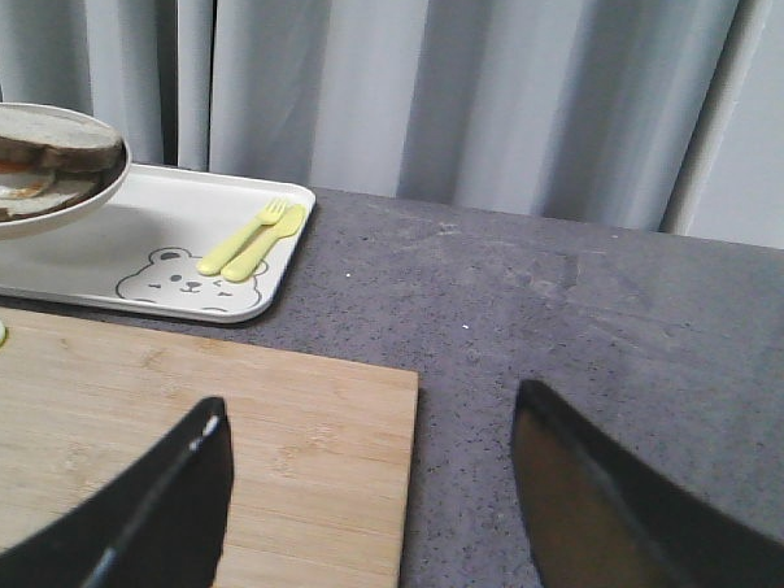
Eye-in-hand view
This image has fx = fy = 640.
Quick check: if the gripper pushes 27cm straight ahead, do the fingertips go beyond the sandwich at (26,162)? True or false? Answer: False.
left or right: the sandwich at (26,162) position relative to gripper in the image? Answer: Left.
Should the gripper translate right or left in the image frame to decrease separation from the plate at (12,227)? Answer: Left.
